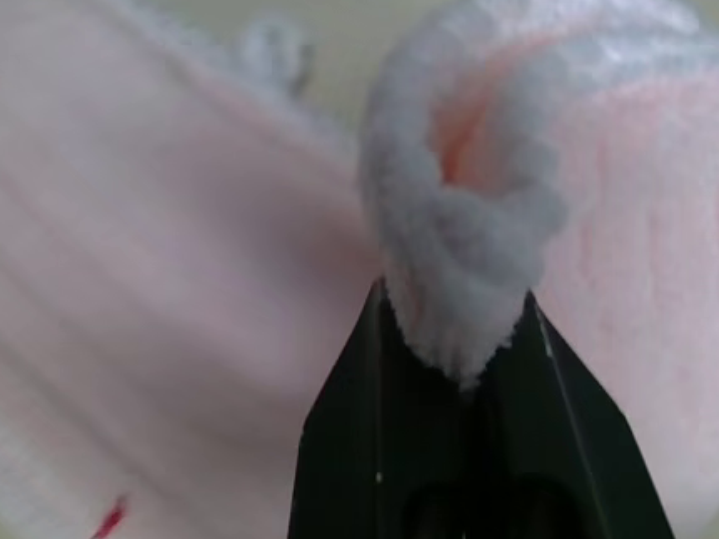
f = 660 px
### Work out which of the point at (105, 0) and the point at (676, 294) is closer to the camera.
point at (676, 294)

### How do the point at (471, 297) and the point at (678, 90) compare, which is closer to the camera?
point at (471, 297)

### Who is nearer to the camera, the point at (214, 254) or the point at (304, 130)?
point at (214, 254)

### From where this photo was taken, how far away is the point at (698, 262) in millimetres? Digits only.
102

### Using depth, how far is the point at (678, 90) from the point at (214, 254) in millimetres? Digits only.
100

